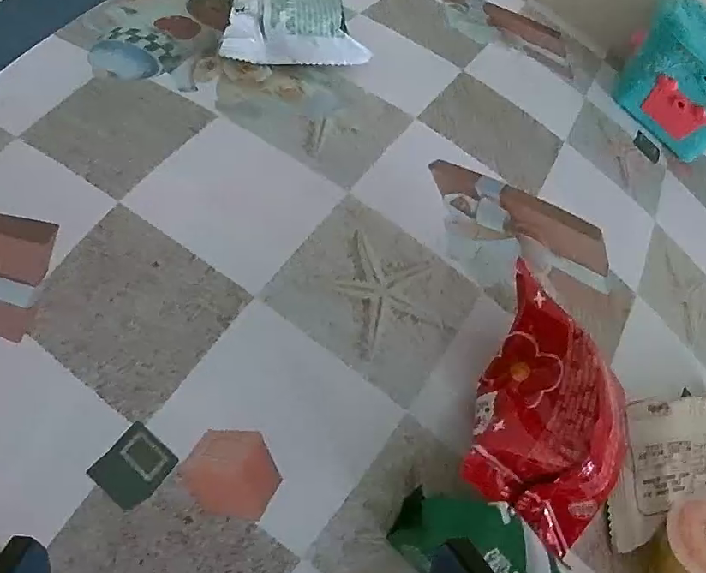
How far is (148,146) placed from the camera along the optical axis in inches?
8.02

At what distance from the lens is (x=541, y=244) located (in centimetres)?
22.8

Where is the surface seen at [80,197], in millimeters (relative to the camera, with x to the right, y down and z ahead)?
(-104, -39, 186)

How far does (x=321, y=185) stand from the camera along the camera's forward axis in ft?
0.697

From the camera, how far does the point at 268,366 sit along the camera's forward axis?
17.3 cm

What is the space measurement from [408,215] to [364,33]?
124mm

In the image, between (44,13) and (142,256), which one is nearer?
(142,256)

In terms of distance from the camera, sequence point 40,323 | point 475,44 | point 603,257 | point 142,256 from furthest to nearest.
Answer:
point 475,44 → point 603,257 → point 142,256 → point 40,323

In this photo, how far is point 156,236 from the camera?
0.608 feet

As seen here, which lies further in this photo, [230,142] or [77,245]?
[230,142]

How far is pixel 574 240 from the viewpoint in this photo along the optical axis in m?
0.235

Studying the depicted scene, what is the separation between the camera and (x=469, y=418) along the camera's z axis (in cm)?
18.3

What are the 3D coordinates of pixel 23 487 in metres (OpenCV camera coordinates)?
(-0.104, 0.062, 0.135)

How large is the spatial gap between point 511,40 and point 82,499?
340mm

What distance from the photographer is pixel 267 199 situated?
203 millimetres

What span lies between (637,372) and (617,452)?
76mm

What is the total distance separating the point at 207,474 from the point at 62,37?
235 mm
